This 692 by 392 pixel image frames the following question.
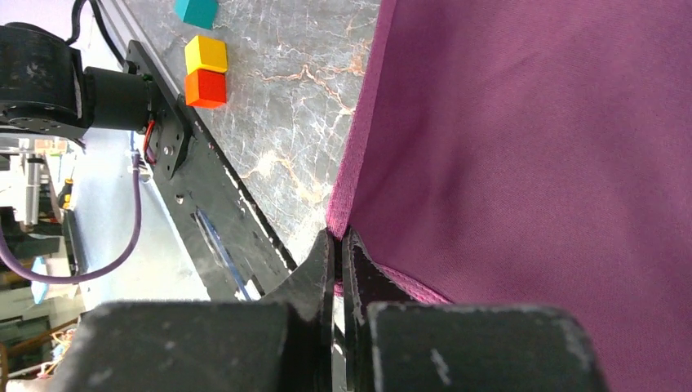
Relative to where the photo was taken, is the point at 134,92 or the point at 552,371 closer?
the point at 552,371

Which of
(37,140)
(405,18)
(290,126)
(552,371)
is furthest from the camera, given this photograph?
(37,140)

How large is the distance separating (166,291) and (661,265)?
0.441 m

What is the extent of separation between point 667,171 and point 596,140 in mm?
25

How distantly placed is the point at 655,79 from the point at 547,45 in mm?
40

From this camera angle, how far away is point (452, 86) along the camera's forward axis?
17.4cm

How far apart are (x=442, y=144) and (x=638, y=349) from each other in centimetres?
11.3

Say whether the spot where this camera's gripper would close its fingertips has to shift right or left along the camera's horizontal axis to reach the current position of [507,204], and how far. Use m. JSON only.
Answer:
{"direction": "right", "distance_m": 0.075}

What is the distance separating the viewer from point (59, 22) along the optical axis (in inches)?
21.79

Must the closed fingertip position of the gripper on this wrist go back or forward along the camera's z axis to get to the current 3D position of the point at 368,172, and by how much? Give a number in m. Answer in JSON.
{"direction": "forward", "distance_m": 0.051}

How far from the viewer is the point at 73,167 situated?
2.364 feet

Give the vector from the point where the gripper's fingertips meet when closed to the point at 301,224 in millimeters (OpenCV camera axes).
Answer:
(-28, 2, 99)

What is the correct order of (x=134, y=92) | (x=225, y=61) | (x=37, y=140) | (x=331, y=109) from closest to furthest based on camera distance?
(x=331, y=109)
(x=225, y=61)
(x=134, y=92)
(x=37, y=140)

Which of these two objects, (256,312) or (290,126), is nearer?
(256,312)

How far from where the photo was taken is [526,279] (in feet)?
0.511

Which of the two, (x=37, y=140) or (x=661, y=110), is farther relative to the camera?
(x=37, y=140)

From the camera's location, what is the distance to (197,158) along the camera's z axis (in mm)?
349

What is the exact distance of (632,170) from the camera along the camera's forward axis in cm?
13.2

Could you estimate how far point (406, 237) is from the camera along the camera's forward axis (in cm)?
18.8

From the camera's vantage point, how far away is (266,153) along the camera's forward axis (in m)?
0.273

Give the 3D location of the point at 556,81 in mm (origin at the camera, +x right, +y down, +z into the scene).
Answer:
(88, -48, 145)

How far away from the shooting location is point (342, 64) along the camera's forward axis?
0.215 m

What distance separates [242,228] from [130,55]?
0.309 m

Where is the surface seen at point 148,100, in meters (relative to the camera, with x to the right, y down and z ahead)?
(-0.212, -0.105, 0.381)

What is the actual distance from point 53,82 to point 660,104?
1.372ft

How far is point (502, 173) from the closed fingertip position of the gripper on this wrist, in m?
0.078

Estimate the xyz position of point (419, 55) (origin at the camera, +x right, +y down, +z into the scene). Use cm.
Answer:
(3.9, -7.4, 18.3)
